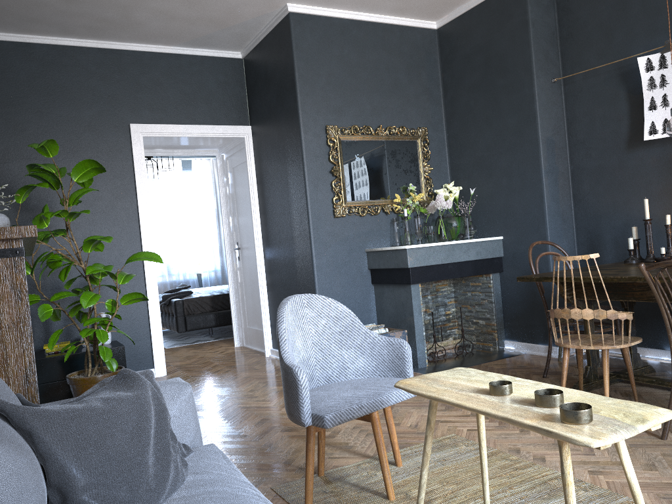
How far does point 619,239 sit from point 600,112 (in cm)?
96

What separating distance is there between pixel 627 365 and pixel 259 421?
2.10 meters

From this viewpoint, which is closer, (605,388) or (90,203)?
(605,388)

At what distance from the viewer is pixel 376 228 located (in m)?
5.06

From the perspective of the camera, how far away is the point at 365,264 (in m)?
5.00

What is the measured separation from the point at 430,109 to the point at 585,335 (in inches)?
111

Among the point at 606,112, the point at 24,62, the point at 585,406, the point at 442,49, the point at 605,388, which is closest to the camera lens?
the point at 585,406

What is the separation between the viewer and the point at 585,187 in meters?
4.52

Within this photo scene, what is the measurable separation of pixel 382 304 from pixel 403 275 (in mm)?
448

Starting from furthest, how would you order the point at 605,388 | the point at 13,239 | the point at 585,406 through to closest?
the point at 605,388 → the point at 13,239 → the point at 585,406

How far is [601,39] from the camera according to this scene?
4279 millimetres

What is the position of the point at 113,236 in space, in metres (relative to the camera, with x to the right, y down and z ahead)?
(-1.95, -0.22, 5.12)

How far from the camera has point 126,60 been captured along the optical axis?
5207mm

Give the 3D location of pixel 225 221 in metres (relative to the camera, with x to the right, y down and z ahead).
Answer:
(-1.25, -0.45, 6.55)

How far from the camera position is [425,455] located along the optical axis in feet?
5.96

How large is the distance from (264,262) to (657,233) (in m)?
3.39

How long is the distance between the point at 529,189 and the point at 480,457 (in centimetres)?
313

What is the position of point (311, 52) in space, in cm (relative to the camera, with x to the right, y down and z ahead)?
(-20, -173, 480)

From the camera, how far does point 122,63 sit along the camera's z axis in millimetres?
5188

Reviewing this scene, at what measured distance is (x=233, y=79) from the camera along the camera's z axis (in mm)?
5670

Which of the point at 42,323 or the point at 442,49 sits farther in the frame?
the point at 442,49

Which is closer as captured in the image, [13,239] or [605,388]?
[13,239]

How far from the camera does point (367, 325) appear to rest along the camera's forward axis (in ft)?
15.4
